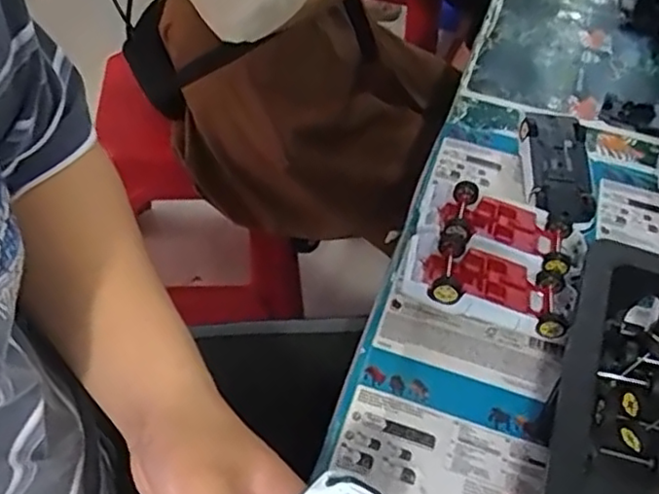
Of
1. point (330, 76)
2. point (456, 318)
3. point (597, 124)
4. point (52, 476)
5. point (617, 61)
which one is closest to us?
point (52, 476)

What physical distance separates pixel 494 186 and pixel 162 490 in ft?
1.322

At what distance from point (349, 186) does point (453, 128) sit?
0.265 metres

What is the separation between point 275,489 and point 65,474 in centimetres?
11.4

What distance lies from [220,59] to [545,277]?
20.00 inches

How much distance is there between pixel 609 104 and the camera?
65.5 centimetres

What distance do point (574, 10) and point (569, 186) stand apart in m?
0.398

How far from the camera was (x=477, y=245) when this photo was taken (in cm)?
48.3

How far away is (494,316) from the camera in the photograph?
457mm

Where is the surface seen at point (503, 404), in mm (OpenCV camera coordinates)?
(116, 104, 435)

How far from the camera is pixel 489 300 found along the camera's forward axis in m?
0.450

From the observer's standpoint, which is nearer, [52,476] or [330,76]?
[52,476]

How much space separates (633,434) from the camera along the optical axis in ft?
1.339

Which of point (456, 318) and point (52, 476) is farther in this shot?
point (456, 318)

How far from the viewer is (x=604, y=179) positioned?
587 millimetres

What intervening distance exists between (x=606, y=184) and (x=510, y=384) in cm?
24.5

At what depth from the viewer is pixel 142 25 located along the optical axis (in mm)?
890

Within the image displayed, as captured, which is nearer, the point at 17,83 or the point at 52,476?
the point at 52,476

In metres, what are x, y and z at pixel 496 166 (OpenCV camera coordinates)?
(0.152, -0.073, 0.591)

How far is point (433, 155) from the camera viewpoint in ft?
1.959

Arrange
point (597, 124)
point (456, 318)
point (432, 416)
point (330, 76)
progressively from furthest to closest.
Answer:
1. point (330, 76)
2. point (597, 124)
3. point (456, 318)
4. point (432, 416)

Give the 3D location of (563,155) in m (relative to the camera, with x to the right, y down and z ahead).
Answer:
(0.198, -0.078, 0.552)

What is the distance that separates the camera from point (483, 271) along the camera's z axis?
0.469 m
